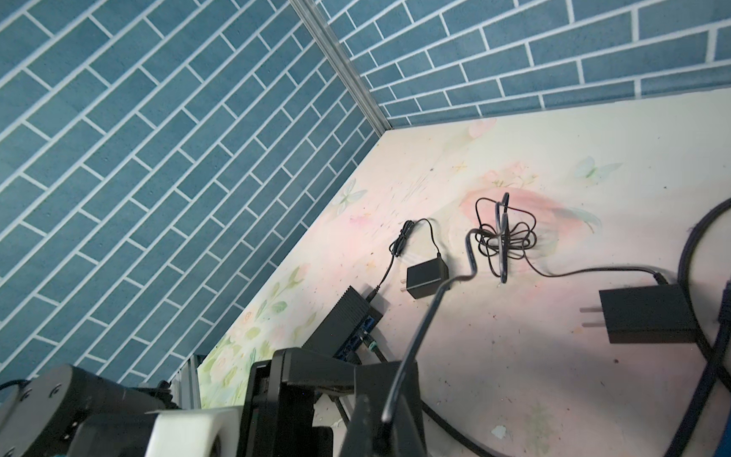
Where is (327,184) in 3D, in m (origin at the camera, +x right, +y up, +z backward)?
(-0.101, 0.107, -0.793)

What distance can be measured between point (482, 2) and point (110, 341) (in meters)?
0.888

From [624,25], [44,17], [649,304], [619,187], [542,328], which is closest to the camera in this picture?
[649,304]

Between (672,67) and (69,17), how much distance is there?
86.7 centimetres

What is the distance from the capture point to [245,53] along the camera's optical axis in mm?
643

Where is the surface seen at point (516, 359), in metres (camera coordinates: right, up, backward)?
(0.142, -0.115, -0.255)

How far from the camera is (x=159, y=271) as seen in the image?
2.045 ft

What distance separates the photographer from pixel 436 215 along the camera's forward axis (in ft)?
1.475

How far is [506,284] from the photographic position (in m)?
0.307

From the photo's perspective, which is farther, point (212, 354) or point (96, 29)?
point (212, 354)

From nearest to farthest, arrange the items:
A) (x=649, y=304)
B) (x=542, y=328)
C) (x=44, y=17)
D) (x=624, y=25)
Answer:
1. (x=649, y=304)
2. (x=542, y=328)
3. (x=624, y=25)
4. (x=44, y=17)

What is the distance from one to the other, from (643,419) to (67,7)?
869 mm

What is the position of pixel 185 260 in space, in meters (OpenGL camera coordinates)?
(-0.394, -0.069, -0.644)

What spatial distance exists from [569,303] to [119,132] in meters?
0.745

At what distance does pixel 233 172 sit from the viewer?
0.668 m

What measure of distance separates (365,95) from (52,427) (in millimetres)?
785

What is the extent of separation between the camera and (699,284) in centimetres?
20.9

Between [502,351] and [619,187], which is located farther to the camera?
[619,187]

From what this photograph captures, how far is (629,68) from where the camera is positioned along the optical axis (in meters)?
0.366

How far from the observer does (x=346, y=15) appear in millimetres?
639

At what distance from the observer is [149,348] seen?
63.5 cm

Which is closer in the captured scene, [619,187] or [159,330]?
[619,187]

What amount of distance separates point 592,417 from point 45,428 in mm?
329
